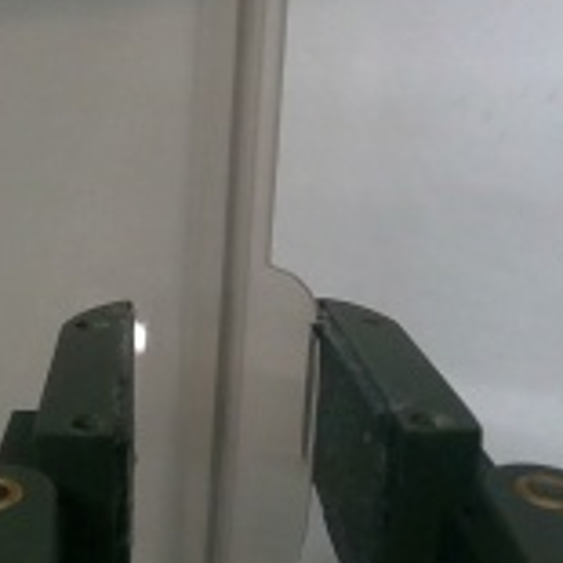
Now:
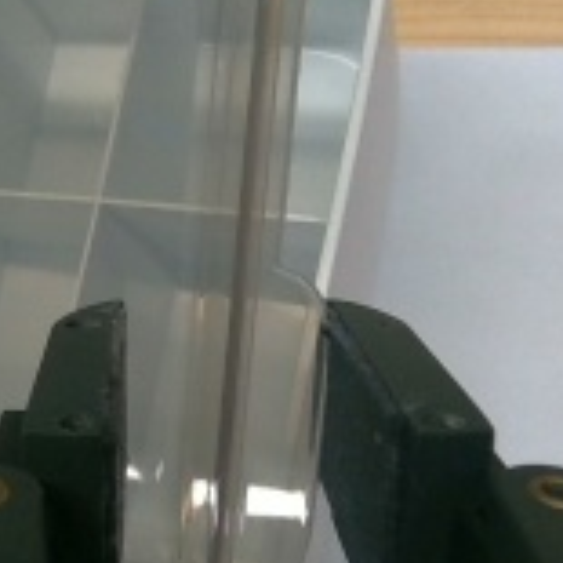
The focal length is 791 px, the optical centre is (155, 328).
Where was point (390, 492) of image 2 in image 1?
on the gripper
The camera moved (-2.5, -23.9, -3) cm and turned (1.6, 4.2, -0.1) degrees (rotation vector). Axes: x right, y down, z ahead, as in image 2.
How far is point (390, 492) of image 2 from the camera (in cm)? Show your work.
In image 1: it moves with the camera, so can't triangulate
Estimated depth ~ 7.8 cm
